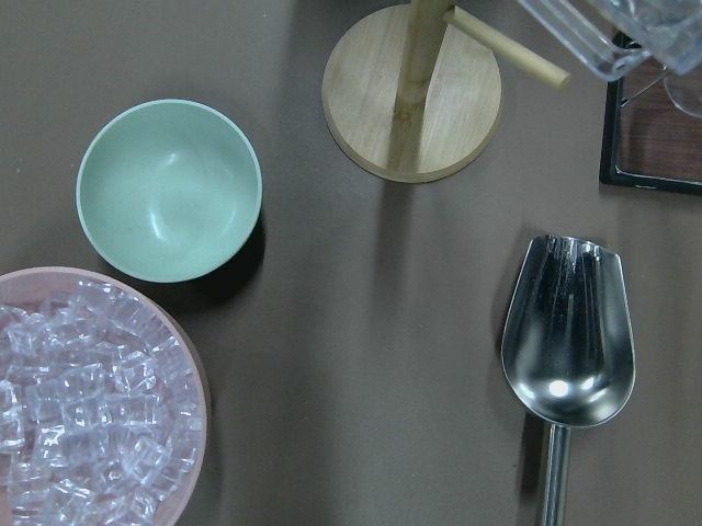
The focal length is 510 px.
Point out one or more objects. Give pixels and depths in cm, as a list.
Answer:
- steel scoop [567, 340]: 38.2 cm

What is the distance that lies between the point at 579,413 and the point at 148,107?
38.6 centimetres

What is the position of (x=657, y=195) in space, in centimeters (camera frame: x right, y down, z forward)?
(25.2, -5.4, 41.8)

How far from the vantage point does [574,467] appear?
1.305 feet

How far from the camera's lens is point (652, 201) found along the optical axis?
1.368 feet

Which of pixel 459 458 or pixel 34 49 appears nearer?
pixel 459 458

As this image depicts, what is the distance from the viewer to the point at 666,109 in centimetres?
41.8

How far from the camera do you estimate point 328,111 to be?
418 millimetres

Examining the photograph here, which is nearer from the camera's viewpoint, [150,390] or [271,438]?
[150,390]

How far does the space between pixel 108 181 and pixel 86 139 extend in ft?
0.231

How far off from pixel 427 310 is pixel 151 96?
0.294 meters

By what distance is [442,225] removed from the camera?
16.45 inches

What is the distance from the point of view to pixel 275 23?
0.435 metres

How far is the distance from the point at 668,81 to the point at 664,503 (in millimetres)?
341

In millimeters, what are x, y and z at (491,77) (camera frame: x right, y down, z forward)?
(115, -152, 418)

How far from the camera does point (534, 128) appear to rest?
0.424 m

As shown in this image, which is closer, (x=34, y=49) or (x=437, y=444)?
(x=437, y=444)

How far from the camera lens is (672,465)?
39.7 centimetres
